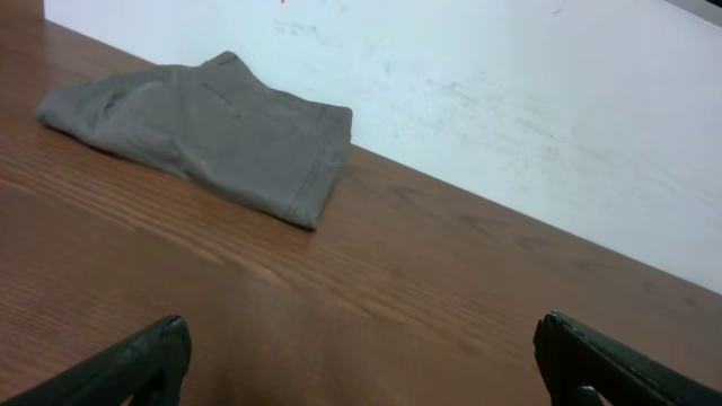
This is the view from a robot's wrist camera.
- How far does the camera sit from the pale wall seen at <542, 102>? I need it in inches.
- 21.2 inches
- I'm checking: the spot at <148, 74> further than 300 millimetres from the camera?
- yes
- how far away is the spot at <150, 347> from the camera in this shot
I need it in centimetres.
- 8.1 centimetres
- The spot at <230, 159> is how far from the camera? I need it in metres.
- 0.390 metres
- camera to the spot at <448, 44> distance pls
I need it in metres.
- 0.514 metres
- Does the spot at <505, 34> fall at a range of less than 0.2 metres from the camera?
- no
